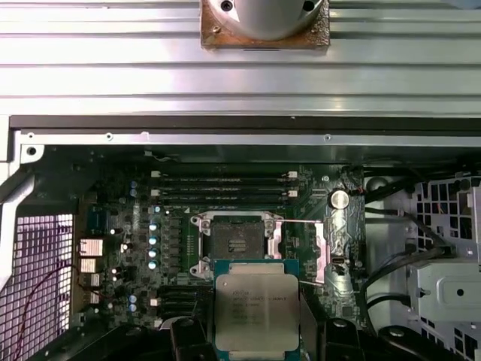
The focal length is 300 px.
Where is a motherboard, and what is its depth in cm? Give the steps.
Location: (164, 218)
Endpoints: (80, 243), (364, 243)
Apparent span = 364 - 80 = 284 px
Physical span ≈ 30.2 cm
Distance from the camera = focal length × physical span / apparent span = 300 × 30.2 / 284 = 31.9 cm
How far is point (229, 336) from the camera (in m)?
0.149
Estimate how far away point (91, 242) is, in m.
0.301
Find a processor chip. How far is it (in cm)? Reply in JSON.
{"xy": [256, 320], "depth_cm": 15.0}
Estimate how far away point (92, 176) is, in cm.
28.1
